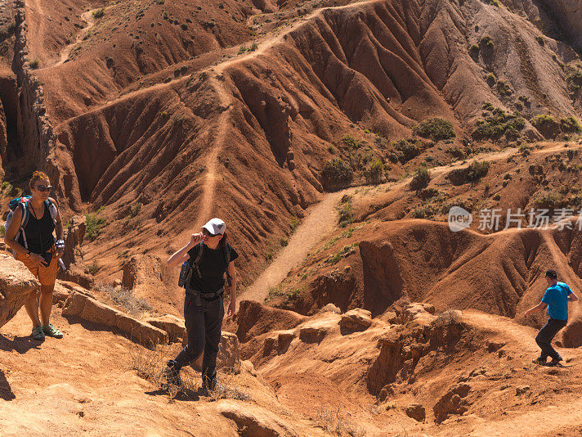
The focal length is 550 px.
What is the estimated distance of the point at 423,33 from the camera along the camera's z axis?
183ft

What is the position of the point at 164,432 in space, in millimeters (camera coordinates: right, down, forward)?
(-1278, 2164, 5645)

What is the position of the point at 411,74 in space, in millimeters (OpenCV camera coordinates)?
(11280, -13491, 51652)

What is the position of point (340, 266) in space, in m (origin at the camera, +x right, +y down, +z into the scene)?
(2.38, 2.30, 26.66)

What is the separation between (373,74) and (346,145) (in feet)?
37.3

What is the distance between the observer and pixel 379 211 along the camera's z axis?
32.9 meters

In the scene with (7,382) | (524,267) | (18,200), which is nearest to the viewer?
(7,382)

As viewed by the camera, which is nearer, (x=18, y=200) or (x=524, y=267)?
(x=18, y=200)

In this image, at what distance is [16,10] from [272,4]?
1076 inches

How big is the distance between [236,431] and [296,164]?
111 ft

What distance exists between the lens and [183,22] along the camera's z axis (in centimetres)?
5348

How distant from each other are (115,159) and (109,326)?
110 feet

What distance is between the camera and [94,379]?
22.9ft

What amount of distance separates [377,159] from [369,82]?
438 inches

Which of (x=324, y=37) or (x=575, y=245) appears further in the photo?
(x=324, y=37)

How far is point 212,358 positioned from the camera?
24.0ft

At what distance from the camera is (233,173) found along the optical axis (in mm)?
35647

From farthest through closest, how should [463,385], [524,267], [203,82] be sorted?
[203,82]
[524,267]
[463,385]

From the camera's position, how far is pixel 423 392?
1260cm

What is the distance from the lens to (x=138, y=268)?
2292cm

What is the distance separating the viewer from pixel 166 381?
688 centimetres

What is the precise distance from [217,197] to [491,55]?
36.6 meters

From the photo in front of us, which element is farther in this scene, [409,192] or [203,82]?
[203,82]
